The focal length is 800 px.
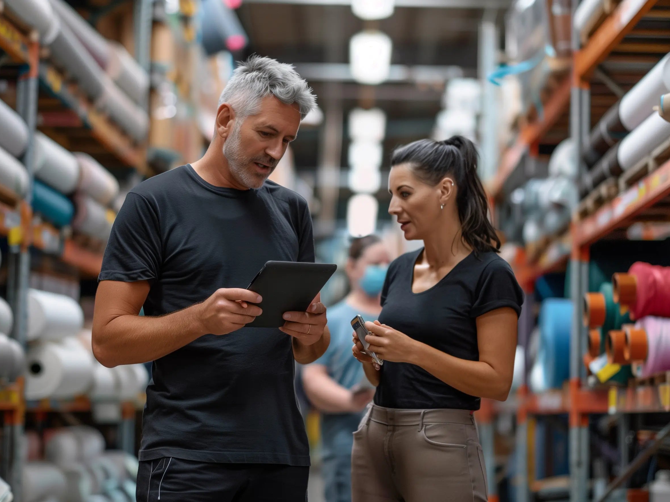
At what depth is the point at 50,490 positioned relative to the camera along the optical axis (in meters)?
4.49

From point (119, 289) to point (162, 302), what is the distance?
14 centimetres

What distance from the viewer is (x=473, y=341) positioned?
2.51 meters

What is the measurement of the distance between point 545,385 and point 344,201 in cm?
1620

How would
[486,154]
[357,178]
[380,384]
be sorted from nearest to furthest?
[380,384] < [486,154] < [357,178]

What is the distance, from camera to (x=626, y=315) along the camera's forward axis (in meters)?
3.91

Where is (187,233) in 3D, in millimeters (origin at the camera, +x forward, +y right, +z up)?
(2238, -413, 48)

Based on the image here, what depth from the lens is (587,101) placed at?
476 cm

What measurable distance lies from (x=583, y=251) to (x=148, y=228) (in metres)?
3.15

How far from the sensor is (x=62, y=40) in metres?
4.50

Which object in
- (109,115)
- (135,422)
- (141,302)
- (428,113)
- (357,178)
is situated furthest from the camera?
(428,113)

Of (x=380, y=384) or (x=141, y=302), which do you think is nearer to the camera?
(x=141, y=302)

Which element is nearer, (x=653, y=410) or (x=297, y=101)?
(x=297, y=101)

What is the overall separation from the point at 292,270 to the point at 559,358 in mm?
3502

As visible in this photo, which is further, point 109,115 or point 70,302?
point 109,115

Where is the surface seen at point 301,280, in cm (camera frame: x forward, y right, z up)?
(207, -9, -8)

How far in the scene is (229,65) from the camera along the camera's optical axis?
10.5 meters

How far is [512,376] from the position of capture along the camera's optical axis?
245 cm

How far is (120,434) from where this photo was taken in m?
6.45

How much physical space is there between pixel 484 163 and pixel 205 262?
290 inches

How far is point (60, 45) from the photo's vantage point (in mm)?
4528

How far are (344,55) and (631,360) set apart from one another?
11.2 m

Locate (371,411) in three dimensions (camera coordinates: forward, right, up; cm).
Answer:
(265, 12, -53)
